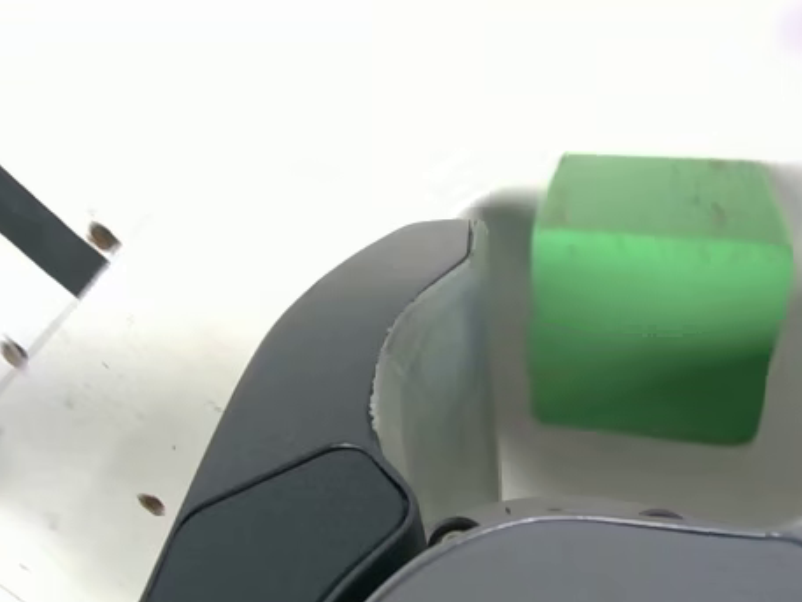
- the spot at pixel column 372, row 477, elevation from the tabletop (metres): 0.089
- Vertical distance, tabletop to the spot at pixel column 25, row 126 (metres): 0.000
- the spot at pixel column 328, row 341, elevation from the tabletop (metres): 0.069
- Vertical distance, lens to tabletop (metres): 0.137
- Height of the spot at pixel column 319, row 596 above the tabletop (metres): 0.102
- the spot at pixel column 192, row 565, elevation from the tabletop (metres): 0.101
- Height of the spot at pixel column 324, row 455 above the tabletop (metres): 0.087
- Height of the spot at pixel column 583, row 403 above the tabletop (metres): 0.045
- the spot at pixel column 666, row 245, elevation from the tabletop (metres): 0.041
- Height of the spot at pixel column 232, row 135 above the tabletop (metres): 0.000
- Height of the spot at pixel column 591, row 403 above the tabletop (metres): 0.045
